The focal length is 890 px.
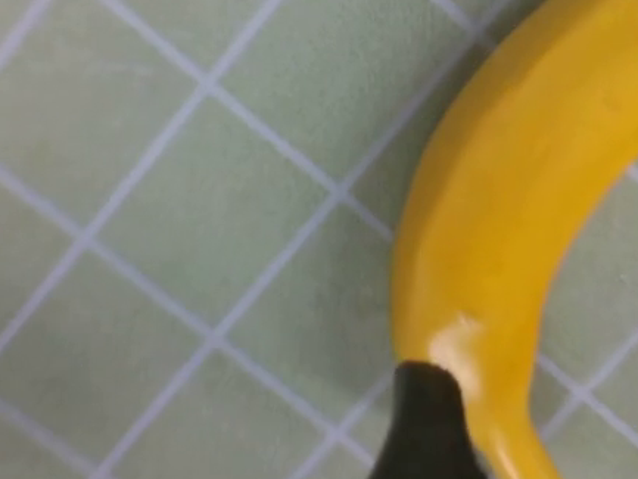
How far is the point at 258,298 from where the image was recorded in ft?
0.73

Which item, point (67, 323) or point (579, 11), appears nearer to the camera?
point (579, 11)

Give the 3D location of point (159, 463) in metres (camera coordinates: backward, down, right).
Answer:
(-0.233, 0.059, -0.042)

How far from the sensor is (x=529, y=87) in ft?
0.58

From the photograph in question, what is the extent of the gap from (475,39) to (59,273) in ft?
0.38

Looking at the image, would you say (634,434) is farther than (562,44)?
Yes

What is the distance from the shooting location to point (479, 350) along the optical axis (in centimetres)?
18.9

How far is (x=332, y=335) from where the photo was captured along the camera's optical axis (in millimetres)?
223

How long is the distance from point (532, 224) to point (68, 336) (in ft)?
0.39

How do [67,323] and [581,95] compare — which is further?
[67,323]

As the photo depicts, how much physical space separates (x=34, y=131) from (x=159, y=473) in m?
0.09

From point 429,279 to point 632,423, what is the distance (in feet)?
0.25

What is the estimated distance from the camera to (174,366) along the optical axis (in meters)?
0.23

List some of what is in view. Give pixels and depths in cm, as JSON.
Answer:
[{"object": "banana", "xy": [563, 164], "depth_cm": 17.6}]

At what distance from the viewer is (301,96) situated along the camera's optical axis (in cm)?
21.0

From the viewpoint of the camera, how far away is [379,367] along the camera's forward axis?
225mm

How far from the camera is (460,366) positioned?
19.1cm

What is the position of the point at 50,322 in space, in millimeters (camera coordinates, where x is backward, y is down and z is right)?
(-225, 21, -67)
